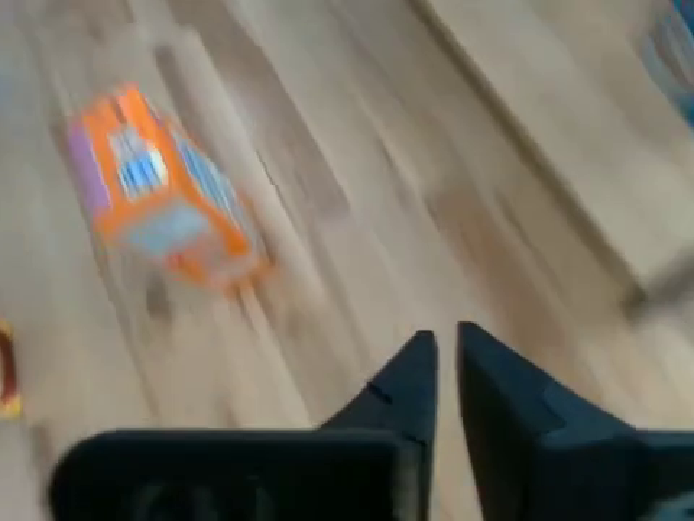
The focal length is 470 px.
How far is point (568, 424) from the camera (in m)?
0.060
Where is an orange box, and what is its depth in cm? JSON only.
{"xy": [166, 204], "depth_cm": 22.0}
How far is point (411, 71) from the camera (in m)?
0.368
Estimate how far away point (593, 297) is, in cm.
29.7
